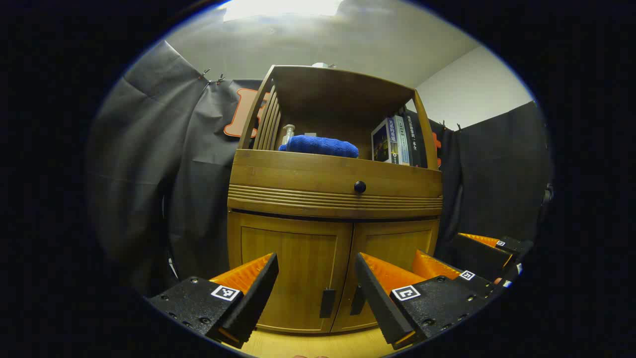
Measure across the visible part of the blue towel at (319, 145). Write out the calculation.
Actual size ≈ 17.5 cm
Endpoints: (287, 142), (357, 149)
Size in the image = sqrt((357 - 287)^2 + (149 - 142)^2) = 70 px
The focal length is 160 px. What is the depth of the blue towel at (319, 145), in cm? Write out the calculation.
Depth = focal length * actual size / size in the image = 160 * 17.5 / 70 = 40.0 cm
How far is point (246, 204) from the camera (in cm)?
29.4
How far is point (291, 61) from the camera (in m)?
0.857
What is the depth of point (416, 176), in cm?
34.3
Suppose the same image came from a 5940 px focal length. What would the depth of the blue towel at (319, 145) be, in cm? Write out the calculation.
Depth = focal length * actual size / size in the image = 5940 * 17.5 / 70 = 1485.0 cm
